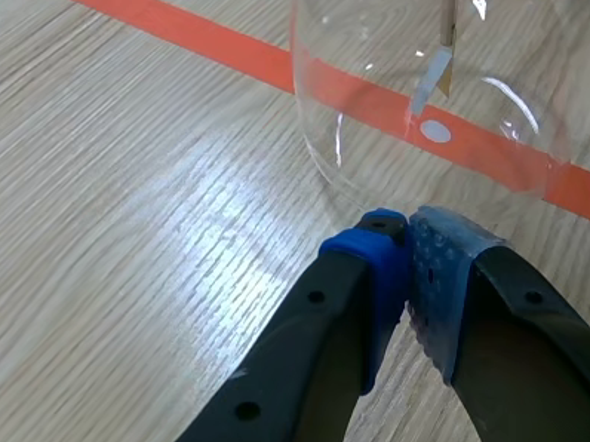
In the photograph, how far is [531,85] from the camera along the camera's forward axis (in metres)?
0.218

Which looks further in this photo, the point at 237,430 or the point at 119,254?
the point at 119,254

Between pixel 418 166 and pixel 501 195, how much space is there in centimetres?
3.0

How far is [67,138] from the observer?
0.228 meters

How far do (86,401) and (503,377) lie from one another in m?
0.120

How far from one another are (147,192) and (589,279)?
0.149 meters

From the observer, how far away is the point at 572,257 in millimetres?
176

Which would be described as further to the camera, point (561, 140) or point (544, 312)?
point (561, 140)

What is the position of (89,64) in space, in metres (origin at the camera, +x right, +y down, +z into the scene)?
(-0.085, -0.065, 0.251)

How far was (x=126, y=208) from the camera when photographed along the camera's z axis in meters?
0.207

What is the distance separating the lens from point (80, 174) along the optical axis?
218 mm

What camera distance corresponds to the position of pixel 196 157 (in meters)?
0.216

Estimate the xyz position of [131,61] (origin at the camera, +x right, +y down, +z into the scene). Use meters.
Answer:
(-0.067, -0.066, 0.249)

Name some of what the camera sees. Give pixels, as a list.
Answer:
- foil leaf (438,70)
- flask (454,37)

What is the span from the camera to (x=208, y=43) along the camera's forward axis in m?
0.250

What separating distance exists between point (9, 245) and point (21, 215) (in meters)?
0.012

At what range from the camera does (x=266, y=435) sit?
2.98 inches

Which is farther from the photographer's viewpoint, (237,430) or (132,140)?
(132,140)
